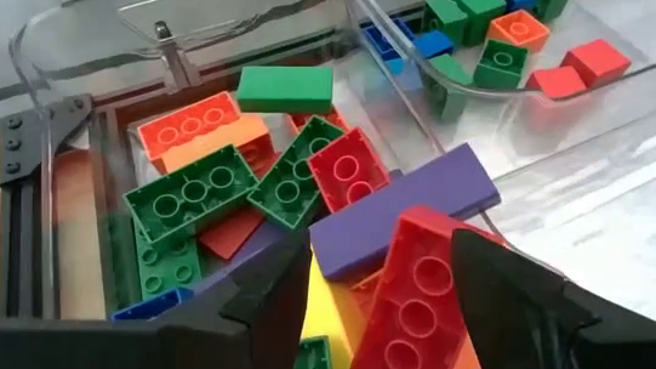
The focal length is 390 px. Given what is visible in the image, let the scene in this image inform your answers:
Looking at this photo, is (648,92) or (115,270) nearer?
(115,270)

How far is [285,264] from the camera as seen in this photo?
0.083 m

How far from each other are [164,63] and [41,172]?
0.370ft

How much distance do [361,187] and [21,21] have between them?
2326mm

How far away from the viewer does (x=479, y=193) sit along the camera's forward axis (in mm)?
144

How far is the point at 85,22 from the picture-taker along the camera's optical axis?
0.216 m

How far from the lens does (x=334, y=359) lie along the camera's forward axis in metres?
0.148

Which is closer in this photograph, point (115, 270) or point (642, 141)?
point (115, 270)

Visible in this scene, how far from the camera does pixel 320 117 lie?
0.259m

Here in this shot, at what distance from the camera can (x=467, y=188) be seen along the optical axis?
146 millimetres

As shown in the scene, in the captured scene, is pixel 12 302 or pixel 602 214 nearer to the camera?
pixel 12 302

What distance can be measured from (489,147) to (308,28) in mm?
173

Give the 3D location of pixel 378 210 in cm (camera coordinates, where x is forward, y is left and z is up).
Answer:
(15.7, -2.0, -1.0)

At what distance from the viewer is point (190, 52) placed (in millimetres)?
307

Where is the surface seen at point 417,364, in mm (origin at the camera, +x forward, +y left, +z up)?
(127, -29, -58)

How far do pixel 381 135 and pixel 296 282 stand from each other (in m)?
0.208

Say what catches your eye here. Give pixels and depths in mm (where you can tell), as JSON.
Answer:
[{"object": "purple block", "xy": [404, 203]}, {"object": "long red block", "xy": [429, 277], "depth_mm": 123}]

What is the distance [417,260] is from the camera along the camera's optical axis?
0.405 feet
